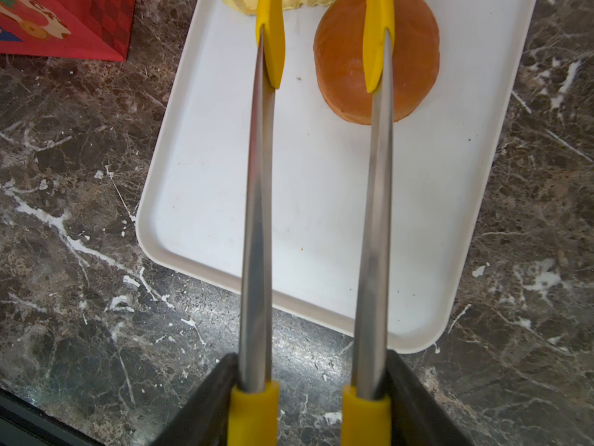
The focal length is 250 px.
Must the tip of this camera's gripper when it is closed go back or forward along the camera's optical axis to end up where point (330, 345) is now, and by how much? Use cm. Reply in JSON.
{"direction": "forward", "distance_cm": 11.3}

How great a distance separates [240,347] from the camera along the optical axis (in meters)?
0.077

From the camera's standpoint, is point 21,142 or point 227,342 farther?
point 21,142

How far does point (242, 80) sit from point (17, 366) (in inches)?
13.36

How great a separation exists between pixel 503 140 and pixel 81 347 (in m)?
0.414

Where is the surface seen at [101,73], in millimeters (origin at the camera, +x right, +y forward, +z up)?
(-193, 257, 138)

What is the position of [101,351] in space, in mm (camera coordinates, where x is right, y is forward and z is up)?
(-184, 246, -113)

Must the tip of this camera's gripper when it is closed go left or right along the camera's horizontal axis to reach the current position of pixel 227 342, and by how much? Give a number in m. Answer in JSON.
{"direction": "left", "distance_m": 0.066}

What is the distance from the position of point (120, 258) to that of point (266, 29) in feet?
0.789

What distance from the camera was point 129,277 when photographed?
9.58 inches

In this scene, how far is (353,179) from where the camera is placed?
8.14 inches

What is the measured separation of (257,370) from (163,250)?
0.196 meters

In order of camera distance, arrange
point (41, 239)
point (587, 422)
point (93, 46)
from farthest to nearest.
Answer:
point (41, 239)
point (93, 46)
point (587, 422)

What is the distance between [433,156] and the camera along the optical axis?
19.6 centimetres

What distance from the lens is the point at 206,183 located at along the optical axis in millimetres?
230

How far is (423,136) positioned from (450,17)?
94 millimetres

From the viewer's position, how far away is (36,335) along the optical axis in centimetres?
25.9

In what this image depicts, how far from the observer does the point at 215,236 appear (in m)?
0.227

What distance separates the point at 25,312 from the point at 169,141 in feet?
0.708

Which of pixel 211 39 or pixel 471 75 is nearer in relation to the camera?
pixel 471 75

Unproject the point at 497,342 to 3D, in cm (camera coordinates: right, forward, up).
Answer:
(15.7, 18.6, -8.6)

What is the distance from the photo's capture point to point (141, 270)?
0.793ft

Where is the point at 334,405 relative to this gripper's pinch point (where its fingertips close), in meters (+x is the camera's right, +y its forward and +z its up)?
(0.026, 0.111, -0.091)

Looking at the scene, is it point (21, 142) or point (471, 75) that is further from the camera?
point (21, 142)

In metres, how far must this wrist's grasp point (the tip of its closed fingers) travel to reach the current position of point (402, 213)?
0.143

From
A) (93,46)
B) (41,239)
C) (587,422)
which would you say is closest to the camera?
(587,422)

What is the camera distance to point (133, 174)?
0.810ft
